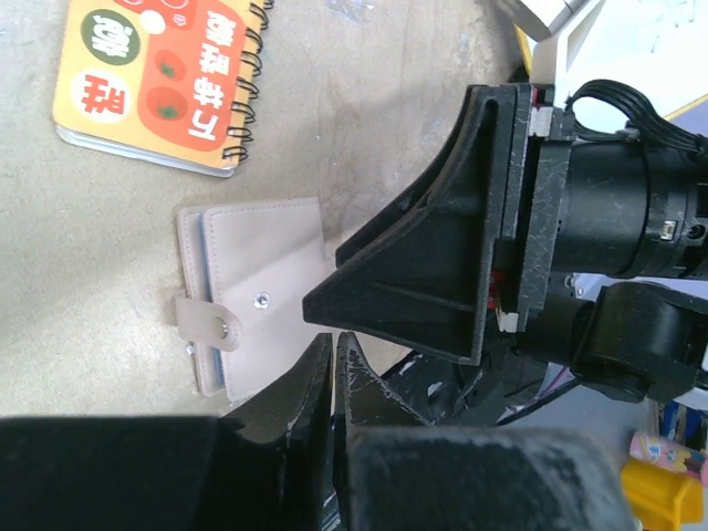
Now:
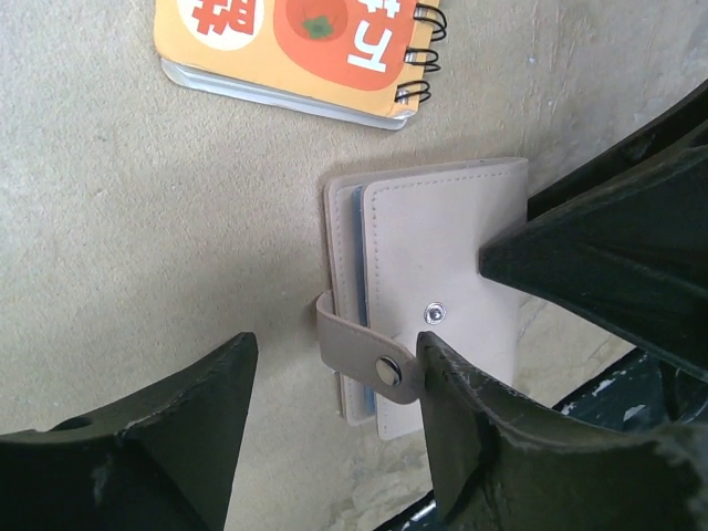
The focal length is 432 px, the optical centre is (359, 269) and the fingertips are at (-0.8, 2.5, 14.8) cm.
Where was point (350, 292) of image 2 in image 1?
[199, 288]
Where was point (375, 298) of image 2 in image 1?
[216, 288]
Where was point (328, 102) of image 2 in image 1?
[176, 157]
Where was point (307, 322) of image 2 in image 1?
[167, 313]
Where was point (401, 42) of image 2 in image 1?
[224, 123]
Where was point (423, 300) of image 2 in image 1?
[252, 290]
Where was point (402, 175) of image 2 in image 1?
[232, 206]
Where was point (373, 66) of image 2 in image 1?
[206, 137]
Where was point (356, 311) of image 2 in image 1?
[204, 302]
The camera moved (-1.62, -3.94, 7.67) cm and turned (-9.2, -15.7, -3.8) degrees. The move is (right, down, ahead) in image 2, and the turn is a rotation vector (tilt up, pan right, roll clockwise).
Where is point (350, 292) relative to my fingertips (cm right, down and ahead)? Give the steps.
In image 1: (199, 288)
Lens distortion: small
Without the rotation = (199, 288) rotated by (9.2, 15.7, 3.8) degrees = (325, 213)
Shift in y = 213 - 292 = -79 px
Pixels from centre = 213 - 269 = -56 px
Depth = (focal length * move down - pixels from centre * move ahead) / shift = (432 * (-3.94) - (-56) * 7.67) / (-79) = (-1702.08 - (-429.52)) / (-79) = -1272.56 / (-79) = 16.1 cm
Right of the camera = (x - centre x) * depth / focal length = (350 - 359) * 16.1 / 432 = -0.3 cm
Down from the camera = (y - centre y) * depth / focal length = (292 - 269) * 16.1 / 432 = 0.9 cm
From the fingertips = (right, down, depth) - fingertips = (-0.3, 0.9, 16.1) - (-0.8, 2.5, 14.8) = (0.5, -1.6, 1.3) cm
Is that point where the fingertips would close? no
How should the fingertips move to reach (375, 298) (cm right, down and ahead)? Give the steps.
In image 1: (216, 288)
Lens distortion: small
Without the rotation = (216, 288) rotated by (9.2, 15.7, 3.8) degrees = (340, 213)
Shift in y = 213 - 298 = -85 px
Pixels from centre = 213 - 269 = -56 px
Depth = (focal length * move down - pixels from centre * move ahead) / shift = (432 * (-3.94) - (-56) * 7.67) / (-85) = (-1702.08 - (-429.52)) / (-85) = -1272.56 / (-85) = 15.0 cm
Right of the camera = (x - centre x) * depth / focal length = (375 - 359) * 15.0 / 432 = 0.6 cm
Down from the camera = (y - centre y) * depth / focal length = (298 - 269) * 15.0 / 432 = 1.0 cm
From the fingertips = (right, down, depth) - fingertips = (0.6, 1.0, 15.0) - (-0.8, 2.5, 14.8) = (1.4, -1.5, 0.2) cm
Is that point where the fingertips would close? maybe
